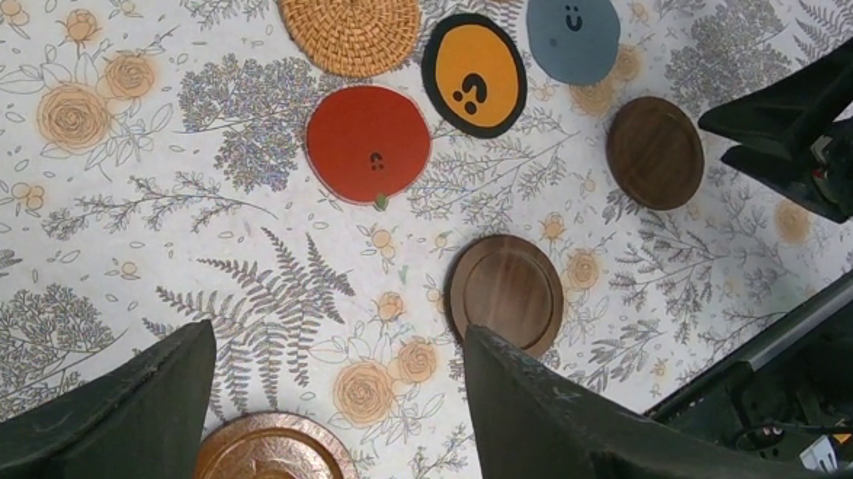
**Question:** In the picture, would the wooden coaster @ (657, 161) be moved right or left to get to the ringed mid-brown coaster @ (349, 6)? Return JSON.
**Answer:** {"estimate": "left"}

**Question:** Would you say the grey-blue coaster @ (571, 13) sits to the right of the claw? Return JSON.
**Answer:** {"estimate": true}

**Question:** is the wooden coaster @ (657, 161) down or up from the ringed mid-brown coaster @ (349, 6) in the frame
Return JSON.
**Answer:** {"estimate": "down"}

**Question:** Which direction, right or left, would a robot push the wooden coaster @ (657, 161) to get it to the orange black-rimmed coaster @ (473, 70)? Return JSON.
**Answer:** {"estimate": "left"}

